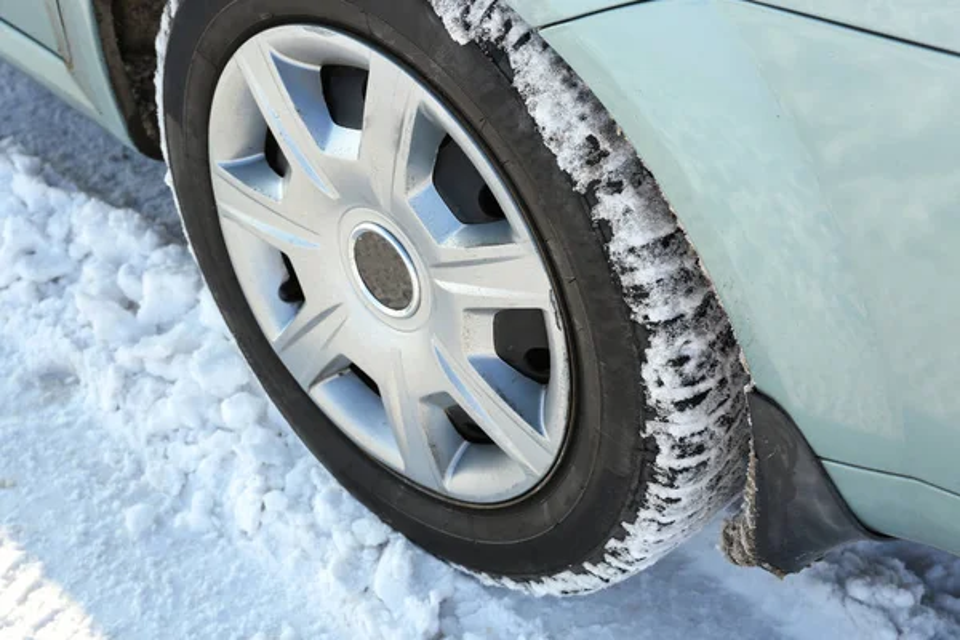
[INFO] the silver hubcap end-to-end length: 0.40 metres.
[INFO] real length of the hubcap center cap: 0.08 metres.
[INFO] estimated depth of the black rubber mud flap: 1.09 metres.
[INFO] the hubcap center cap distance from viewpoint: 1.24 metres.
